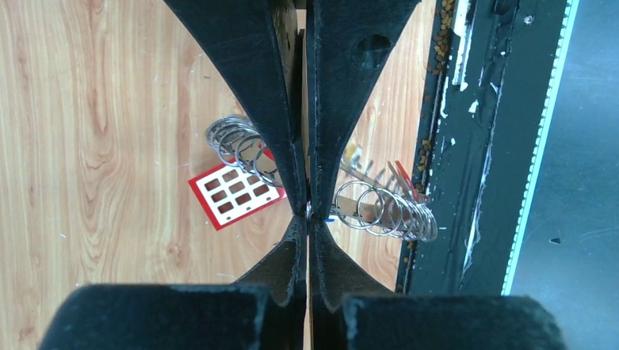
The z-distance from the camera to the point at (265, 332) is 0.033 m.
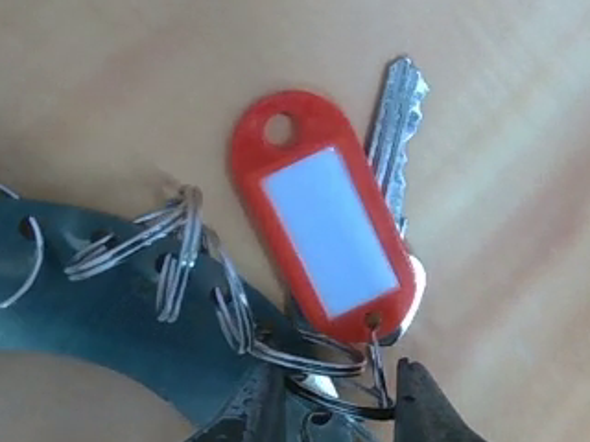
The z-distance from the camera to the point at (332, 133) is 0.139 m.
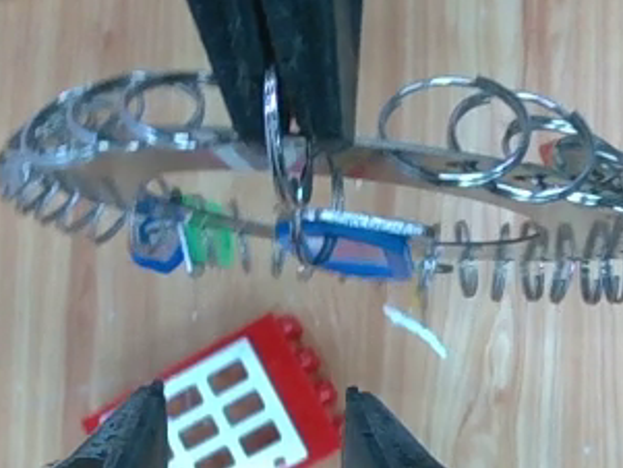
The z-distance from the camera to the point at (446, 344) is 0.388 m.
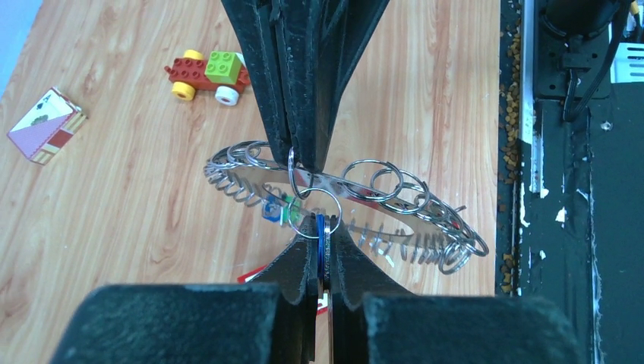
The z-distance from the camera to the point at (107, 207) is 0.414 m.
